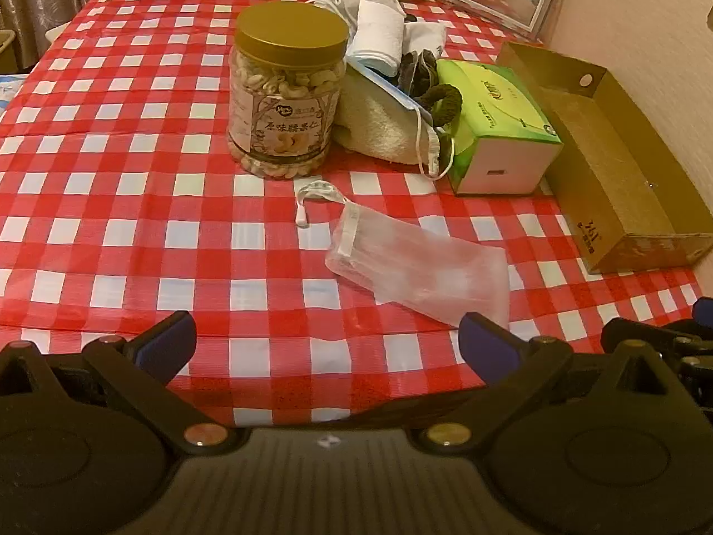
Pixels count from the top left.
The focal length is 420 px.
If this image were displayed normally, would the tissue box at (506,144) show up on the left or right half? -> right
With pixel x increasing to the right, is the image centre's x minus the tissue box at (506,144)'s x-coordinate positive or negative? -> negative
